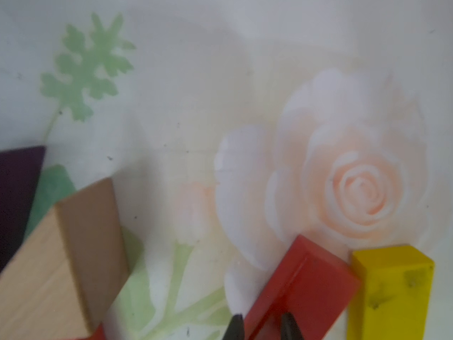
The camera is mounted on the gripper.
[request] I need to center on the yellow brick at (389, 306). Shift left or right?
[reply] right
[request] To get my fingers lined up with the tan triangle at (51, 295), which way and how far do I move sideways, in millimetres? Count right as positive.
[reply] -62
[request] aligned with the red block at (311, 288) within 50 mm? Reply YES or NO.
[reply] YES
